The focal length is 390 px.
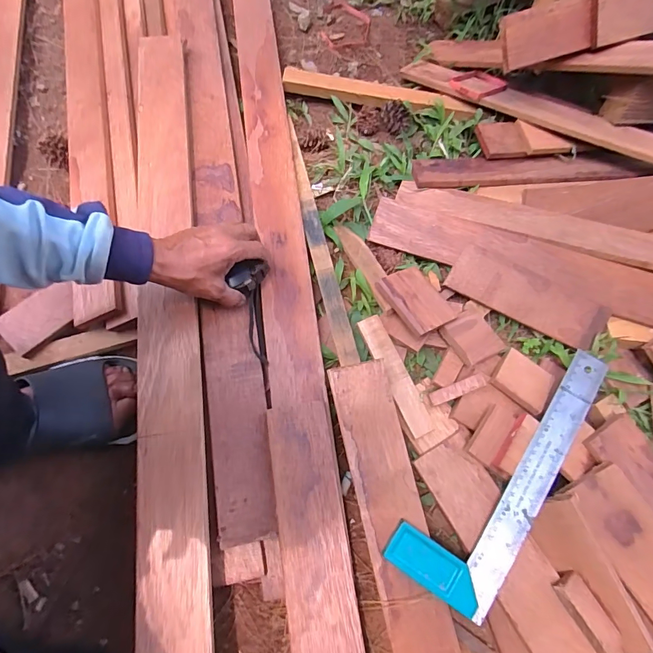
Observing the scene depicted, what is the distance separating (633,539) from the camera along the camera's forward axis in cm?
38.7

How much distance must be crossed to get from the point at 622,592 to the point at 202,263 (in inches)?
20.68

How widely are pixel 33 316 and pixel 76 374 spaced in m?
0.098

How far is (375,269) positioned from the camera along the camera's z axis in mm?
511

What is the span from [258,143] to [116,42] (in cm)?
29.1

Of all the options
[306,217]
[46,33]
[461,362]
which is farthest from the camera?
[46,33]

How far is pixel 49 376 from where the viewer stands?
446 millimetres

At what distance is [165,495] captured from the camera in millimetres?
382

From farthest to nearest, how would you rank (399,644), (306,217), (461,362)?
(306,217) > (461,362) > (399,644)

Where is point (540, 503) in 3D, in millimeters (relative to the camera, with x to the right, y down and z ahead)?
(221, 183, 405)

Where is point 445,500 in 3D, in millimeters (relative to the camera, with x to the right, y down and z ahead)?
(128, 187, 421)

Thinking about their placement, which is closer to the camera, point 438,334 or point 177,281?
point 177,281

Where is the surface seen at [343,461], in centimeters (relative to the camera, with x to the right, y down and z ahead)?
(2.0, 15.9, 46.0)

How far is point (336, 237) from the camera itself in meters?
0.552

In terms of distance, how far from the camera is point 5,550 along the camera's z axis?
1.392 feet

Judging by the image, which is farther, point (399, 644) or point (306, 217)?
point (306, 217)

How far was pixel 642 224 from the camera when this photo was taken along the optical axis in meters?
0.553

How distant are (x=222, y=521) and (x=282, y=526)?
65mm

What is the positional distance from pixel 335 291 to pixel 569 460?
32.6 cm

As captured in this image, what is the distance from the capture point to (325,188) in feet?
1.936

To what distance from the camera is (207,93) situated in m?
0.595

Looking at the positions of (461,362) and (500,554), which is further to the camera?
(461,362)

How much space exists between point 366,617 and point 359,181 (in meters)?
0.543
